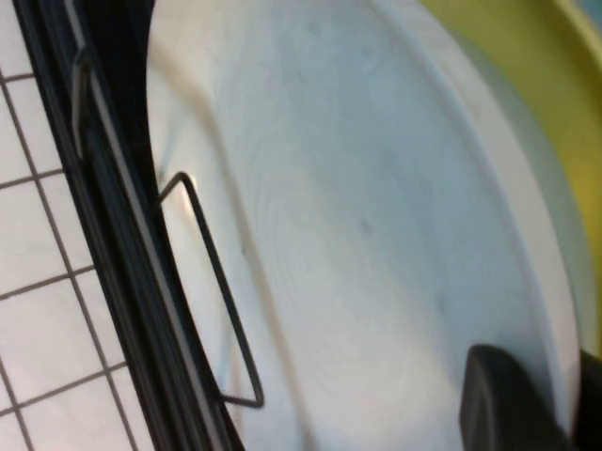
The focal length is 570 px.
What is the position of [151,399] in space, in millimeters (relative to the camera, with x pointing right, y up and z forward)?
(-60, -71, 241)

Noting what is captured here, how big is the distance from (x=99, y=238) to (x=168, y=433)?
8.8cm

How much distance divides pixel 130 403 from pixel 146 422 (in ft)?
0.035

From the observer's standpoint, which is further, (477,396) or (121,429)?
(121,429)

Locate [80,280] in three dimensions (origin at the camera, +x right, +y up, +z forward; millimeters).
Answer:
(-93, -21, 250)

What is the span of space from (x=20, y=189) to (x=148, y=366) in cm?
9.4

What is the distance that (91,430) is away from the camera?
0.797 feet

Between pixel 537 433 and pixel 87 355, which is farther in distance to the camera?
pixel 87 355

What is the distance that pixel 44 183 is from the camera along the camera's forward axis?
0.822ft

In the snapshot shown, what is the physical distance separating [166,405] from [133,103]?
0.439 ft

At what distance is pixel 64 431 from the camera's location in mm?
240

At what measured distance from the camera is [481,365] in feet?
0.343

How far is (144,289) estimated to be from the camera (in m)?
0.243

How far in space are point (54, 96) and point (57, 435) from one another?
14.5 centimetres

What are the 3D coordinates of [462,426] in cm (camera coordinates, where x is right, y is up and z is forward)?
(3.4, -4.0, 11.7)

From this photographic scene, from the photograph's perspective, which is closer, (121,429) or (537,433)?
(537,433)

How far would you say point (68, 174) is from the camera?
0.827 ft

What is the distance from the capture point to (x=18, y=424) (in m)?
0.235

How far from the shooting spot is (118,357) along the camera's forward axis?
0.821ft

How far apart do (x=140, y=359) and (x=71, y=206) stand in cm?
7.4

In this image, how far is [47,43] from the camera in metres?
0.251
